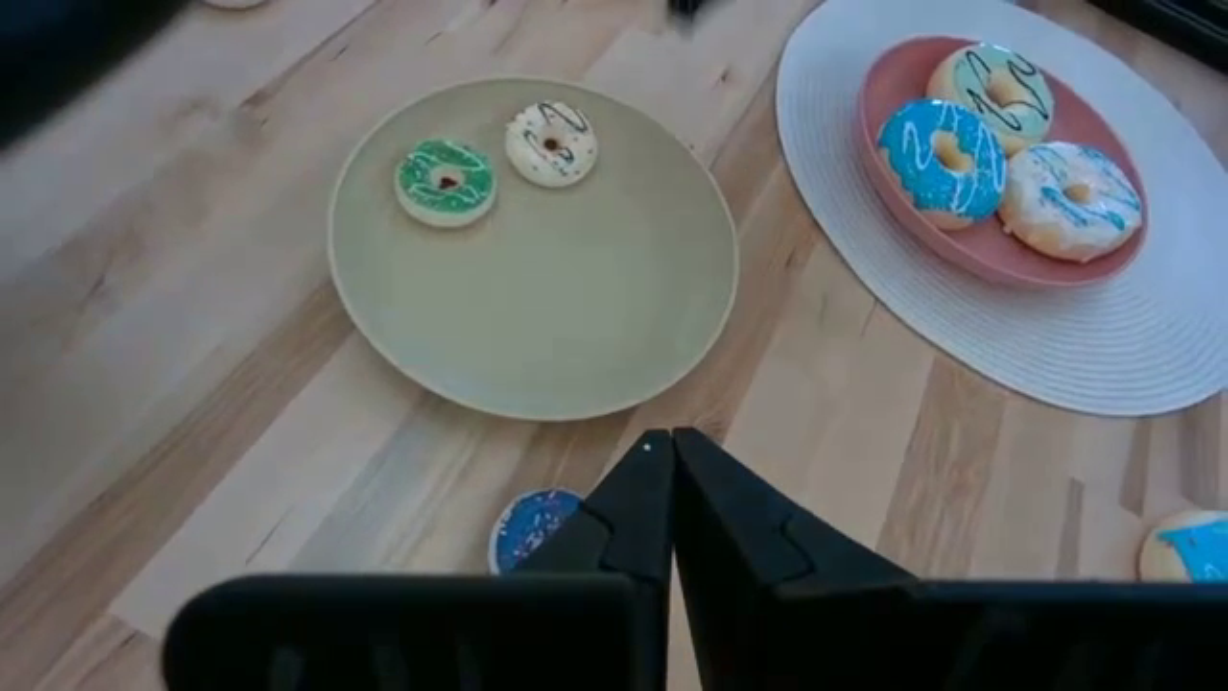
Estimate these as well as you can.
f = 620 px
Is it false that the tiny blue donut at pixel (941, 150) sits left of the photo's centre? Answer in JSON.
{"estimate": "yes"}
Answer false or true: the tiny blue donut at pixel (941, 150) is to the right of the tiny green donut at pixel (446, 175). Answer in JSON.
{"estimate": "true"}
